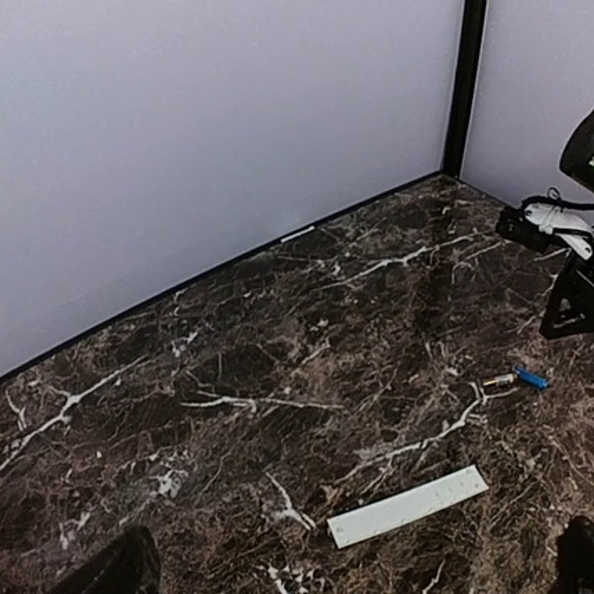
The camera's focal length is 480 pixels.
Q1. How far must you still advance to be level with the thin white strip seen at x=387, y=515?
A1. 0.216 metres

Q2. Camera view: the thin white strip seen at x=387, y=515 left or right of the gripper?
A2. right

